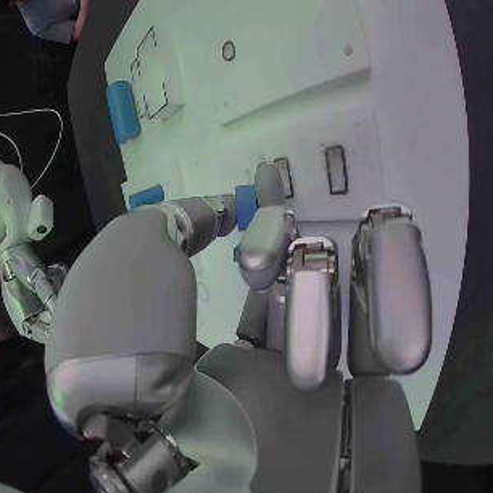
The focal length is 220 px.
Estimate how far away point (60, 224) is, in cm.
63.4
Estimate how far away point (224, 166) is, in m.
0.18
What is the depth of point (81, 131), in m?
0.48
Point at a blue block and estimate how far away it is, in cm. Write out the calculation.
Location: (120, 99)
Endpoints: (116, 83), (129, 140)
Span in pixels = √((129 - 116)² + (140 - 83)²) = 58 px
Real span ≈ 6.2 cm
Depth = focal length × real span / span in pixels = 220 × 6.2 / 58 = 23.5 cm
